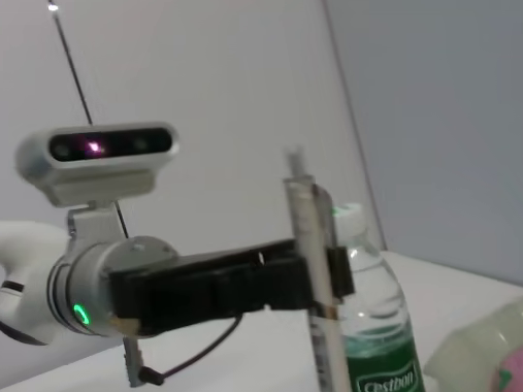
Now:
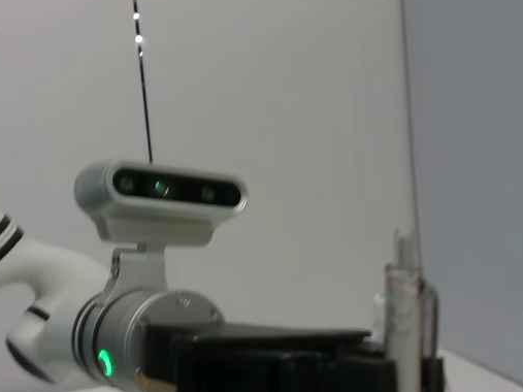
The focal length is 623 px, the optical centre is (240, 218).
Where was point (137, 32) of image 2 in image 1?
[50, 1]
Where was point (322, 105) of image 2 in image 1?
[248, 44]
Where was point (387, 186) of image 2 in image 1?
[324, 112]
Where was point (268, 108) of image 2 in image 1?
[196, 56]
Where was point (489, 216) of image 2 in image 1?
[421, 123]
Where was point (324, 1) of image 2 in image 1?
out of view
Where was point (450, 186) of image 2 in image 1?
[382, 101]
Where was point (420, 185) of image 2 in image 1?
[355, 105]
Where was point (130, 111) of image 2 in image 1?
[59, 83]
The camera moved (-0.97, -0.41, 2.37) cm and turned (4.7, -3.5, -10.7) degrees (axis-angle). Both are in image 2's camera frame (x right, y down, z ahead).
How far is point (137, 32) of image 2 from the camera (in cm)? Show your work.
Match in image 1: (50, 1)
Lens distortion: small
Without the rotation = (50, 1) rotated by (-4.7, 3.5, 10.7) degrees = (132, 33)
Shift in x = 132 − 137 = -5 px, too small to triangulate
Depth ≈ 77.8 cm
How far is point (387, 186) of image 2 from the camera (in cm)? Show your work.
Match in image 1: (324, 112)
Lens distortion: small
Without the rotation = (324, 112) rotated by (-4.7, 3.5, 10.7) degrees = (376, 184)
Shift in x = 376 − 387 = -11 px
Pixels from centre = 376 − 240 = 136 px
Depth = (focal length × move right − pixels from centre × move ahead) / shift = (623 × (-0.97) − 136 × 2.37) / (-11) = (-604.31 − 322.32) / (-11) = -926.63 / (-11) = 84.2 cm
